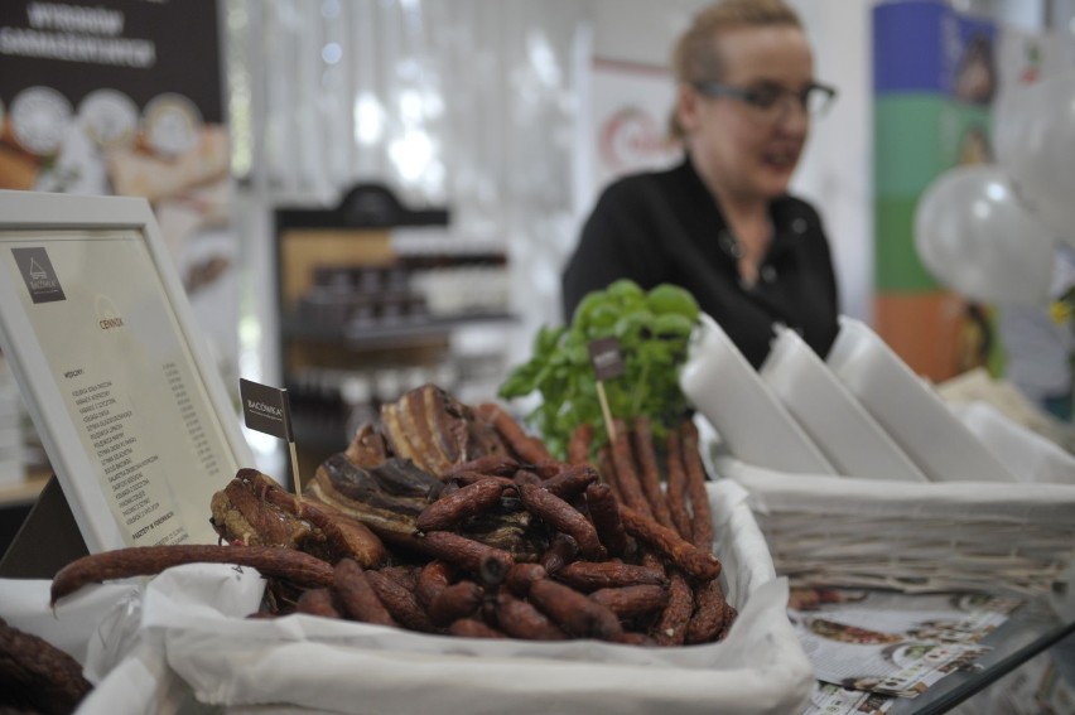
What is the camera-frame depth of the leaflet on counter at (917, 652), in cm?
138.5
